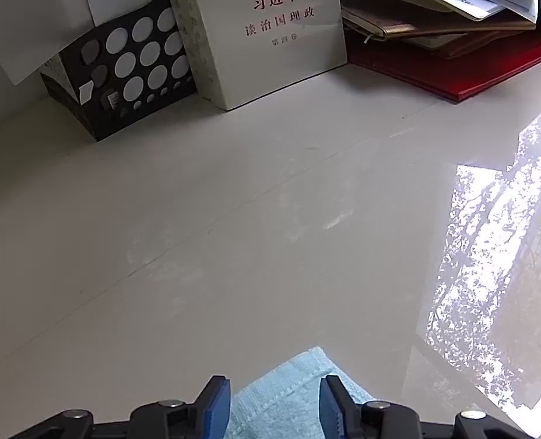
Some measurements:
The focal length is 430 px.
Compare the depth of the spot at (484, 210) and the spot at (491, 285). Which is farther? spot at (484, 210)
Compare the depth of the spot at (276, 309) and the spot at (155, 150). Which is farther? spot at (155, 150)
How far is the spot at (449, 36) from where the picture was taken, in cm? 42.4
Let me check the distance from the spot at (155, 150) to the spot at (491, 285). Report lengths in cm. 29.4
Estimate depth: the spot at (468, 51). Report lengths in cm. 43.4
